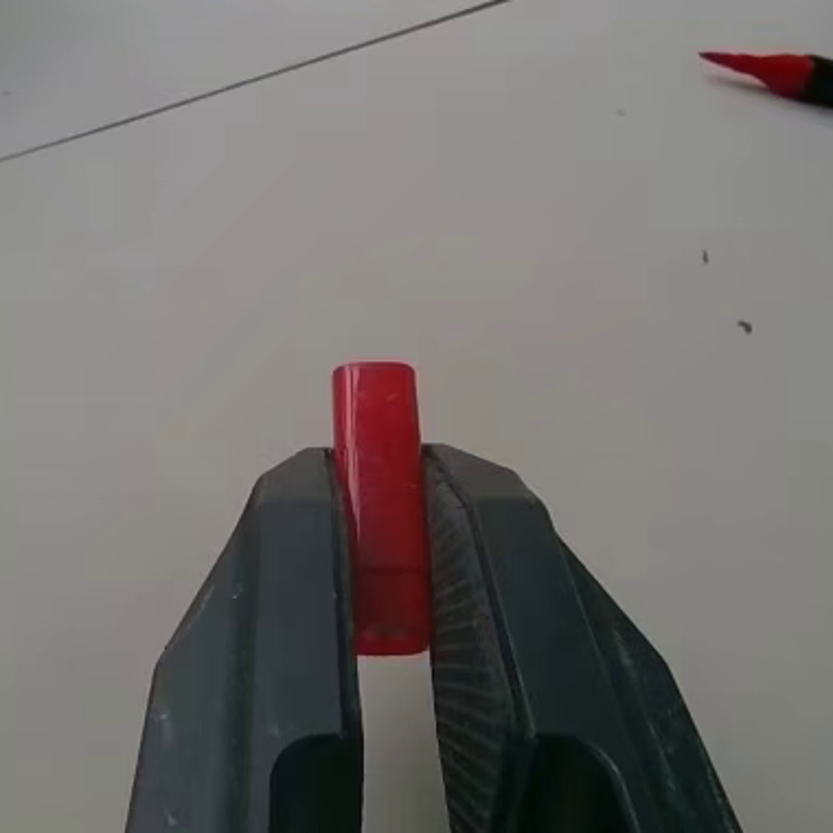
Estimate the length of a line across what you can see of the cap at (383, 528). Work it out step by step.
Actual size ≈ 3.4 cm
Edges: (370, 363), (393, 654)
Apparent size = √((393 − 370)² + (654 − 363)²) = 292 px
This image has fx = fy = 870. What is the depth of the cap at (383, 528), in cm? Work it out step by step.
Depth = focal length × actual size ÷ apparent size = 870 × 3.4 ÷ 292 = 10.1 cm
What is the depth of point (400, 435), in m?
0.10
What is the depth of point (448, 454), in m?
0.09
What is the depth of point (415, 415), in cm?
9.9
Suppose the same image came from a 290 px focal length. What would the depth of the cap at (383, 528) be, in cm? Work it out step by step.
Depth = focal length × actual size ÷ apparent size = 290 × 3.4 ÷ 292 = 3.4 cm
